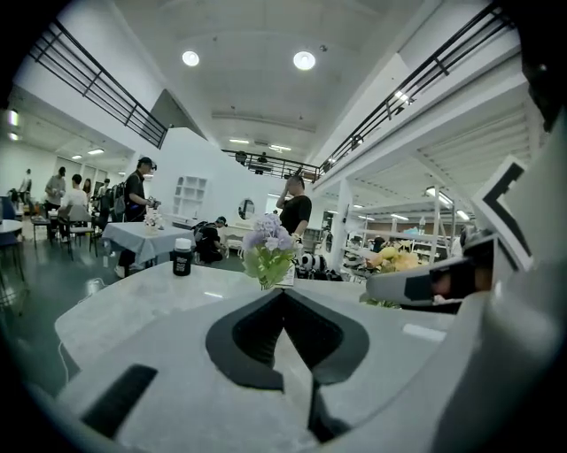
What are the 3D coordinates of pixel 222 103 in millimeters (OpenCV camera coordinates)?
(-2731, -5344, 4544)

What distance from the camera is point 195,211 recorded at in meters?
3.230

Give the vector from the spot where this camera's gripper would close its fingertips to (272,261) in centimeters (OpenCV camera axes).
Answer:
(-3.2, 3.0, 16.7)

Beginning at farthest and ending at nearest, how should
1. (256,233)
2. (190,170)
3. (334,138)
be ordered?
1. (334,138)
2. (190,170)
3. (256,233)

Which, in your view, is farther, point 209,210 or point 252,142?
point 252,142

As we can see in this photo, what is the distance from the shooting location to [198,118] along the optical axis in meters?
4.435

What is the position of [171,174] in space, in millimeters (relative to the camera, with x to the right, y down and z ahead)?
(-3272, -1392, 3121)

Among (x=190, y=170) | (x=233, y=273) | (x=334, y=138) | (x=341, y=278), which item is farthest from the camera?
(x=334, y=138)

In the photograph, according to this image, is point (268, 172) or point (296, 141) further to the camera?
point (296, 141)

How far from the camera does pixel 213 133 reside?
19.650 ft

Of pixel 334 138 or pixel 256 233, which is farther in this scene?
pixel 334 138

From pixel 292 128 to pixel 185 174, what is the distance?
548.2 cm

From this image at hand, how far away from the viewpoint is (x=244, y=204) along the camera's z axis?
3635 mm

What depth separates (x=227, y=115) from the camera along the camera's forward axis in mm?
5334

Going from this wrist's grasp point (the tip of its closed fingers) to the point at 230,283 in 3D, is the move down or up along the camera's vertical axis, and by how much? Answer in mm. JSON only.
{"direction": "down", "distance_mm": 223}

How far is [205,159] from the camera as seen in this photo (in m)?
3.356

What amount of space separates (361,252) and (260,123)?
7.115 m

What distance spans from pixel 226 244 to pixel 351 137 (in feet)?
14.476

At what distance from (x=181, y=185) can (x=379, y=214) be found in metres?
5.046

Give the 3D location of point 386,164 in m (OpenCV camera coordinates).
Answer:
(1.962, -1.110, 2.062)

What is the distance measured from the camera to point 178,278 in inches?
18.07

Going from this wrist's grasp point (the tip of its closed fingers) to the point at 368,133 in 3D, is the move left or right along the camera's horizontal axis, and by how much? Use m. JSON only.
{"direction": "right", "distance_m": 1.973}

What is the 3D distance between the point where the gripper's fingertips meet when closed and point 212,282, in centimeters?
55.5

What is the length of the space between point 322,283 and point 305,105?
632.9 centimetres

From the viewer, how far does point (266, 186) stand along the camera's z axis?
12.688 feet

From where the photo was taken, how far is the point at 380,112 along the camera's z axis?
78.99 inches

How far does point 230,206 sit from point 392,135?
3806mm
